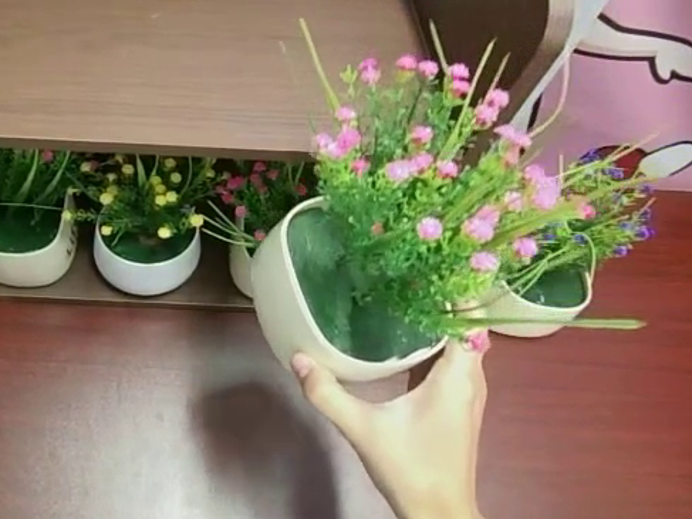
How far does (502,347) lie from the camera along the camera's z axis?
2.237ft

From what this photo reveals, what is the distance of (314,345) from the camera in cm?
35.7

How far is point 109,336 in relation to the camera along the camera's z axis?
594 mm

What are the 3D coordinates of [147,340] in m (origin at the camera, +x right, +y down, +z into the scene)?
(-0.180, 0.085, 0.600)

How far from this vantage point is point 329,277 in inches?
14.78

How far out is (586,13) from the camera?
58.8cm

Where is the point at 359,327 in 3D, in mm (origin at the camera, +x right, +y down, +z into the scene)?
(6, 39, 372)

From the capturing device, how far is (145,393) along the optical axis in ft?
1.86

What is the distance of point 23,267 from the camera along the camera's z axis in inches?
21.33

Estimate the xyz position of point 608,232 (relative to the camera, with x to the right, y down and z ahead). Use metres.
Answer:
(0.194, -0.026, 0.585)

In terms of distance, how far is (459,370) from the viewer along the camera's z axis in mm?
362

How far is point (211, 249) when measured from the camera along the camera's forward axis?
0.61 metres

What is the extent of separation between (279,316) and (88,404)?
0.877 ft
